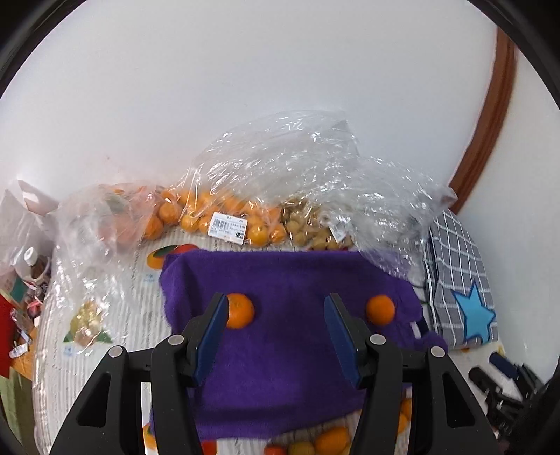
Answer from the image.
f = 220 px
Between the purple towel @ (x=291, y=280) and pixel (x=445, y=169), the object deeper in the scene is pixel (x=445, y=169).
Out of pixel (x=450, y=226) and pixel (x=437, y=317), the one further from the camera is pixel (x=450, y=226).
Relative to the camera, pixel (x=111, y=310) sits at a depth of 8.3 inches.
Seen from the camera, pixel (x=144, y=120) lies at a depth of 10.3 inches.
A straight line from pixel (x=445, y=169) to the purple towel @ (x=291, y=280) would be 21.9 inches long.
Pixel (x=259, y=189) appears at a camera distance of 13.2 inches.
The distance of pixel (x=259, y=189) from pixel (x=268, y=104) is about 5.8 inches.
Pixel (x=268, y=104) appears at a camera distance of 11.7 inches.
